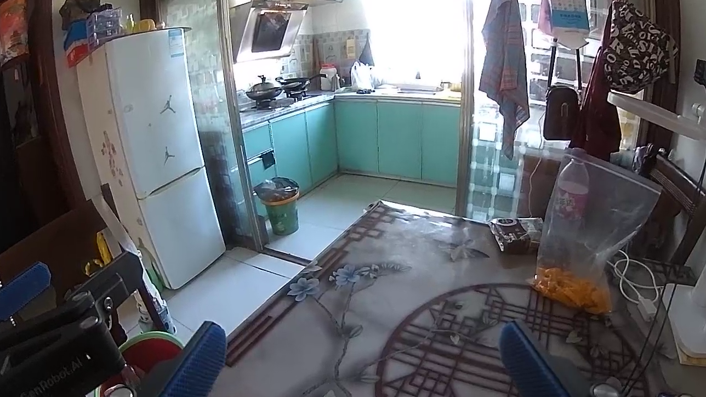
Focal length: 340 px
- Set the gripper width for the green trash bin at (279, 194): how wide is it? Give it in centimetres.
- 23.4 centimetres
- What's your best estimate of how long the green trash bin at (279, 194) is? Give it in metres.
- 0.393 metres
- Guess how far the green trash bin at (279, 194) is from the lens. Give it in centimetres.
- 216.6 centimetres
